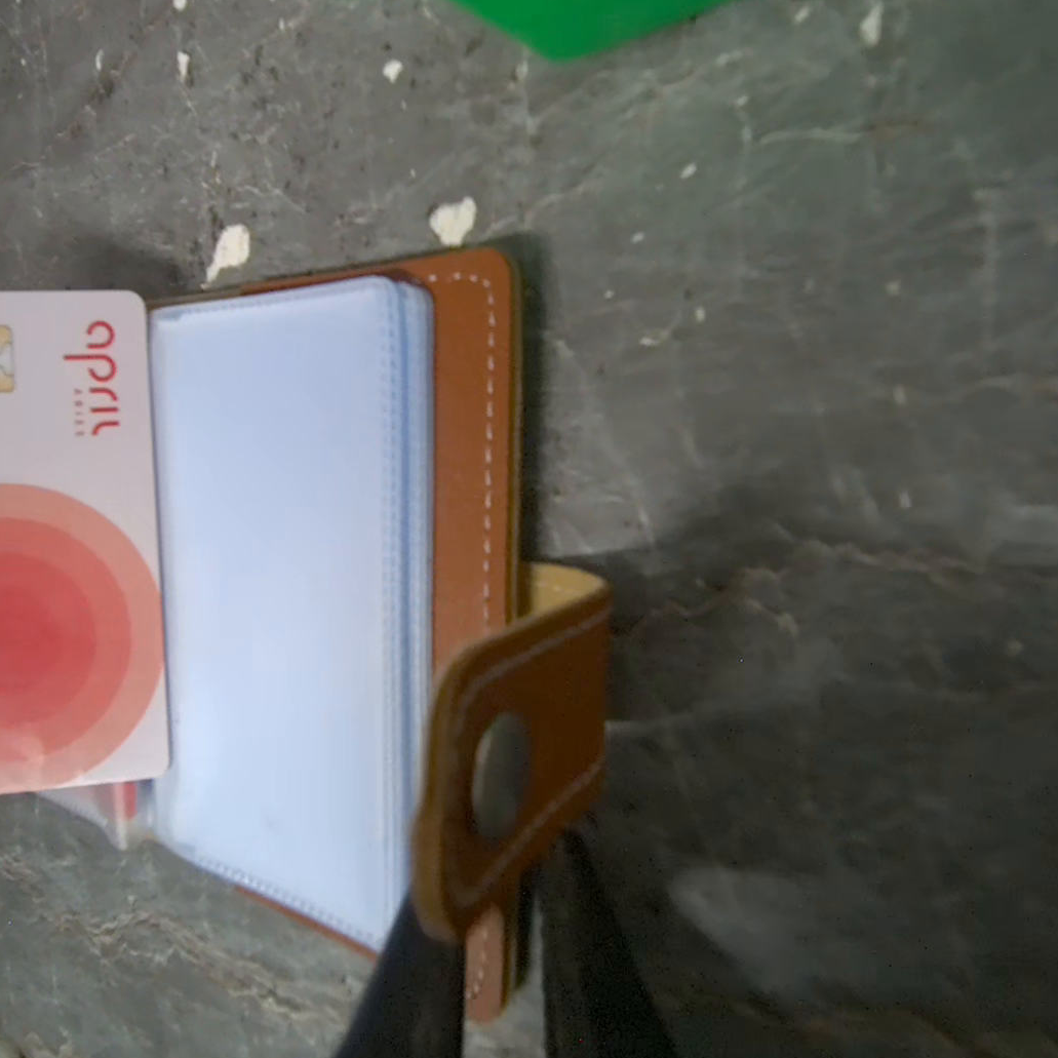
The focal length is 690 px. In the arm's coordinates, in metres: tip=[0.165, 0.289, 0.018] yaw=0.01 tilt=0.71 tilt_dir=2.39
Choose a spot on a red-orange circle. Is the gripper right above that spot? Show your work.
Red-orange circle: pixel (45, 587)
Where the gripper would land: (528, 832)
Error right in the image ≈ -0.088 m
Error up in the image ≈ 0.030 m
Image right, in the arm's axes = (cos(yaw), sin(yaw)) = (cos(0.01), sin(0.01)) = (1.000, 0.010)
Image up, in the arm's axes = (-sin(yaw), cos(yaw)) = (-0.010, 1.000)
Move = error right * image right + error up * image up = -0.088 * (1.000, 0.010) + 0.030 * (-0.010, 1.000) = (-0.088, 0.029) m
Target = tip + move = (0.165, 0.289) + (-0.088, 0.029) = (0.077, 0.318) m
Length of the move = sqrt((-0.088)^2 + 0.029^2) = 0.093 m
Lined up (within 0.02 m)? 0.093 >= 0.02, so no
